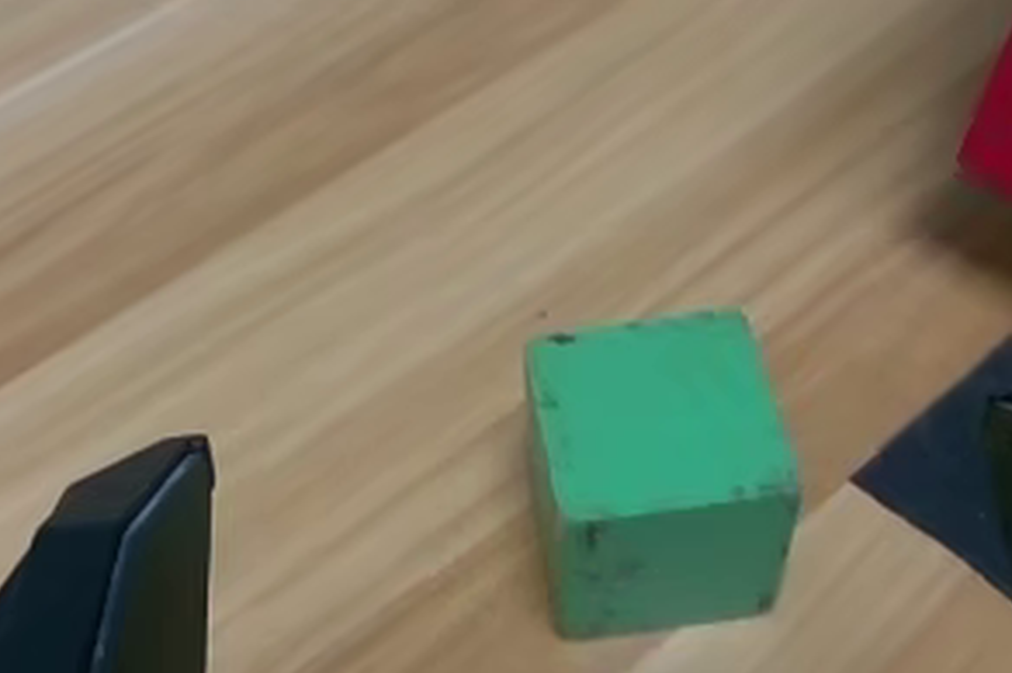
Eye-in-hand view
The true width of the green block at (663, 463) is 1.6 inches.
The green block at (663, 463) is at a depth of 8.8 inches.
